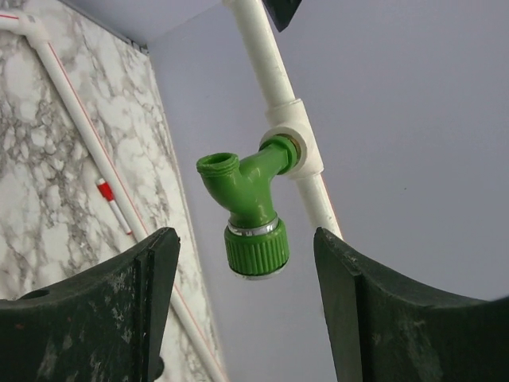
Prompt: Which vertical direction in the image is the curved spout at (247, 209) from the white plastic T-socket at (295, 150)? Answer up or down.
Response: down

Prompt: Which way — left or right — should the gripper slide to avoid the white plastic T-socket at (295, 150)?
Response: left

